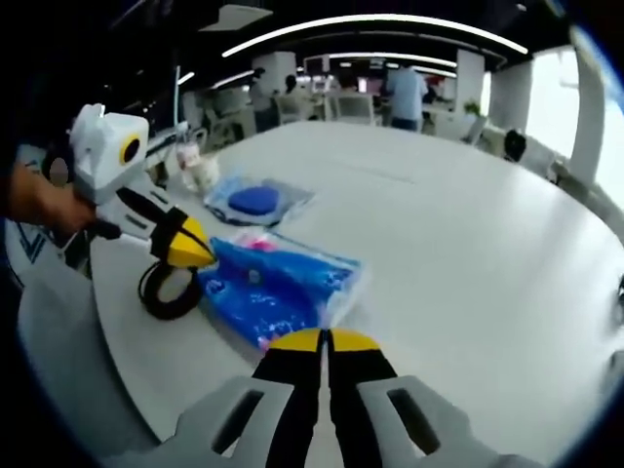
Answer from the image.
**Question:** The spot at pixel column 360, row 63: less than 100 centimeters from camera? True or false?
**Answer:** false

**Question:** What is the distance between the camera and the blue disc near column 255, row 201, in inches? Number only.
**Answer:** 13.6

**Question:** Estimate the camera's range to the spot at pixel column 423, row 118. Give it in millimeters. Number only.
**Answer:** 2359

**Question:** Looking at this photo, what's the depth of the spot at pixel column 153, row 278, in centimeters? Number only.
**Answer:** 22.0

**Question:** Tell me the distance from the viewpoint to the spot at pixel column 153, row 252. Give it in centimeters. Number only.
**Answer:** 13.5

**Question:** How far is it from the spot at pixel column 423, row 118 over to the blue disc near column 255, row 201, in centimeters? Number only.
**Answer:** 305.3

